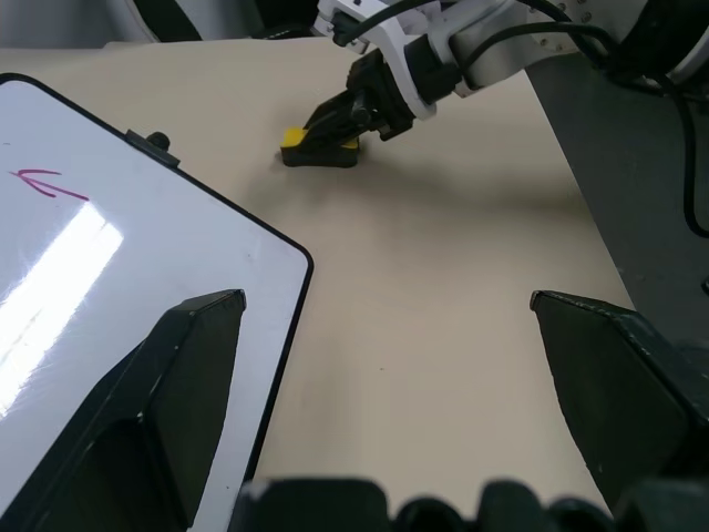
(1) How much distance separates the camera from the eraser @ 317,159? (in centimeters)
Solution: 37.1 centimeters
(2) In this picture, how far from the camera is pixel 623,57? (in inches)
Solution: 10.5 inches
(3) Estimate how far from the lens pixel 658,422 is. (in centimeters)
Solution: 6.3 centimeters
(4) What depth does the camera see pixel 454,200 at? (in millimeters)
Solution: 331 millimeters
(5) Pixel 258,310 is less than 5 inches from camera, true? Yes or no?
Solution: No
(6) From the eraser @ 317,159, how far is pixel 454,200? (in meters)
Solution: 0.122 meters
